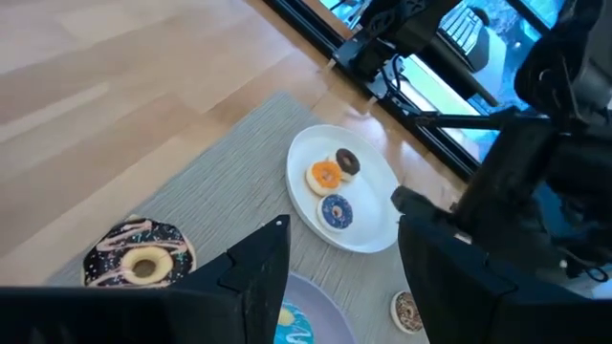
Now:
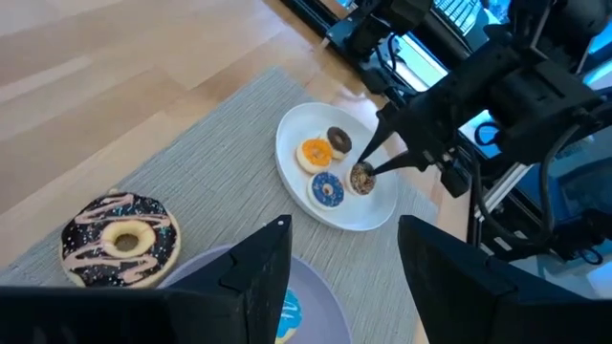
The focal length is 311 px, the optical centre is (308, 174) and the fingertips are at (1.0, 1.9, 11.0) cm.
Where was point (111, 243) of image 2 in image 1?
[130, 269]
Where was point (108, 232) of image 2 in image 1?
[128, 259]
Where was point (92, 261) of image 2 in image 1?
[112, 287]
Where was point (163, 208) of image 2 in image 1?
[179, 234]
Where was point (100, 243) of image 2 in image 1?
[121, 270]
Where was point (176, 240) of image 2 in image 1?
[192, 265]
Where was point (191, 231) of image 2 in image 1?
[206, 255]
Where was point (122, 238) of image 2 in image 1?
[141, 264]
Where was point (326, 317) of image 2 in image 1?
[337, 341]
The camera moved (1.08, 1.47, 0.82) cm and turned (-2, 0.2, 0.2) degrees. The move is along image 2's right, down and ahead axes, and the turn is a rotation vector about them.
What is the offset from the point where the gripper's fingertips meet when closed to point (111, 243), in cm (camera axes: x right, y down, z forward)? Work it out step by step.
In image 1: (130, 269)
Lens distortion: small
Corrected for the turn = (130, 269) rotated by (2, -0.2, -0.2) degrees = (131, 258)
Shift in x = 131 − 111 = 20 px
Pixels from centre = 131 − 308 = -177 px
Depth = (focal length × move right − pixels from centre × move ahead) ÷ shift = (311 × 1.08 − (-177) × 0.82) ÷ 20 = (335.88 − (-145.14)) ÷ 20 = 481.02 ÷ 20 = 24.1 cm
Right of the camera ≈ -15.5 cm
Down from the camera ≈ 5.4 cm
From the fingertips = (right, down, depth) − fingertips = (-15.5, 5.4, 24.1) − (1.0, 1.9, 11.0) = (-16.5, 3.5, 13.1) cm
Would closing now pinch that exact spot? no
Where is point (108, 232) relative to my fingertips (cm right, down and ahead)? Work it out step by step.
In image 1: (128, 259)
Lens distortion: small
Corrected for the turn = (128, 259) rotated by (2, -0.2, -0.2) degrees = (128, 248)
Shift in x = 128 − 108 = 20 px
Pixels from centre = 128 − 308 = -180 px
Depth = (focal length × move right − pixels from centre × move ahead) ÷ shift = (311 × 1.08 − (-180) × 0.82) ÷ 20 = (335.88 − (-147.6)) ÷ 20 = 483.48 ÷ 20 = 24.2 cm
Right of the camera ≈ -15.8 cm
Down from the camera ≈ 4.6 cm
From the fingertips = (right, down, depth) − fingertips = (-15.8, 4.6, 24.2) − (1.0, 1.9, 11.0) = (-16.8, 2.7, 13.2) cm
Would closing now pinch that exact spot? no
